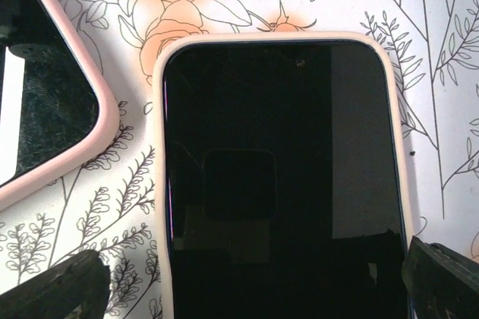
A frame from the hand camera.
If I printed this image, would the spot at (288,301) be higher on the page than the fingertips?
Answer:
no
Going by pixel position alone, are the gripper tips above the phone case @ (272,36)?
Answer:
no
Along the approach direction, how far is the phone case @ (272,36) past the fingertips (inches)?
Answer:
1.5 in
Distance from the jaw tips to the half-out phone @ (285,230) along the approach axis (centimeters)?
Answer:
0.9 cm
